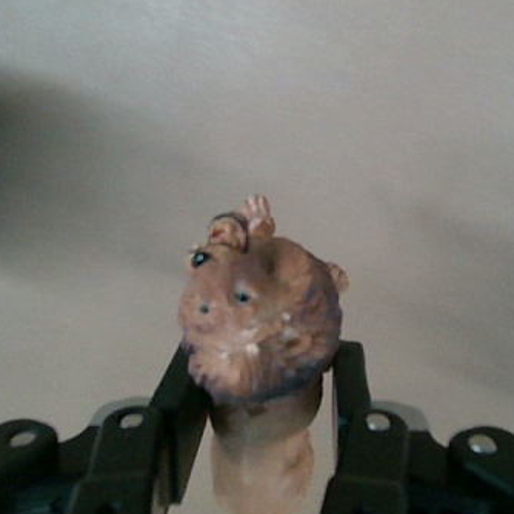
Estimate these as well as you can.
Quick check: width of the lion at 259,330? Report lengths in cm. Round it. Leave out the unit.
3

